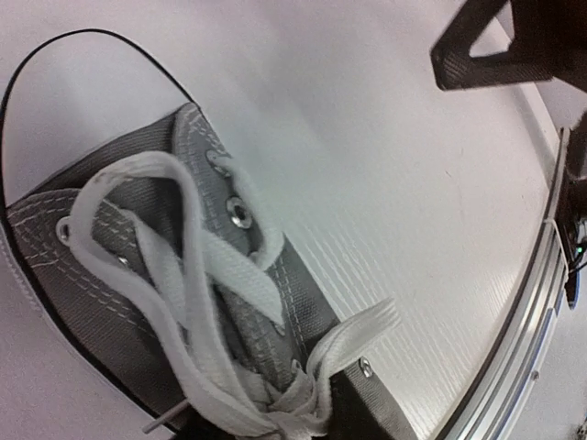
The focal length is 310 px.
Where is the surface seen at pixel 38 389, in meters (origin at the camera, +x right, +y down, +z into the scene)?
(-0.102, 0.072, 0.087)

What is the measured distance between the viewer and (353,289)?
156mm

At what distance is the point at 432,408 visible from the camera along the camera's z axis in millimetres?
169

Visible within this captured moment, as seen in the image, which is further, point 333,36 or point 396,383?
point 333,36

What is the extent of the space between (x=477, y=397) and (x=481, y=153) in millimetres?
206

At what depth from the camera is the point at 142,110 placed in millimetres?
126

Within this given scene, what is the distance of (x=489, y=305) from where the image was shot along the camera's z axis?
21.1 centimetres

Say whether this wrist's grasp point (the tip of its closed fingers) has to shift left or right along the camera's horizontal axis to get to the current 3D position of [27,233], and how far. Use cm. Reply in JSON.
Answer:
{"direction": "left", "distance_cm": 8.4}

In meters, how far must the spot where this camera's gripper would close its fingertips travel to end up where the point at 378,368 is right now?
0.088

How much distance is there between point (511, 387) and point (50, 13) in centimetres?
42.9

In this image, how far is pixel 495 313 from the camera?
21.4cm

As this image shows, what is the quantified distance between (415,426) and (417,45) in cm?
29.6

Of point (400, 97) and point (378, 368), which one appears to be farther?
point (400, 97)

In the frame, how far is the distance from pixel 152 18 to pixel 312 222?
0.138 meters

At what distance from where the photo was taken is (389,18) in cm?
21.9

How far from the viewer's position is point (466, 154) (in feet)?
0.741

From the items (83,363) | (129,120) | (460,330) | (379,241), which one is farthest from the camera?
(460,330)

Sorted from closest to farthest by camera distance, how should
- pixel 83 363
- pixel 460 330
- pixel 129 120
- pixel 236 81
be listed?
1. pixel 83 363
2. pixel 129 120
3. pixel 236 81
4. pixel 460 330

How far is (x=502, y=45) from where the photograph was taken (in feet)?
1.131

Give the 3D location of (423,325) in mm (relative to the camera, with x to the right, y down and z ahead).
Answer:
(86, 70, 174)

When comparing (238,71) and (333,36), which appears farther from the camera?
(333,36)

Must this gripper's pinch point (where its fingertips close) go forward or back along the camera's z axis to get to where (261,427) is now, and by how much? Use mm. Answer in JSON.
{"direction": "back", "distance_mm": 34}

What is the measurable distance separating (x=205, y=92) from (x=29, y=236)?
0.102 metres

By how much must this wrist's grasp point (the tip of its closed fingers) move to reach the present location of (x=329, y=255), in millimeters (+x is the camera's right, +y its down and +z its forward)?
(22, -31, 60)

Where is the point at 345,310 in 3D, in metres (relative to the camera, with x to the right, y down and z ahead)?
(0.030, 0.049, 0.152)

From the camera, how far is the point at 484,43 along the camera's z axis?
0.309 metres

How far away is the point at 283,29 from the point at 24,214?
0.167 metres
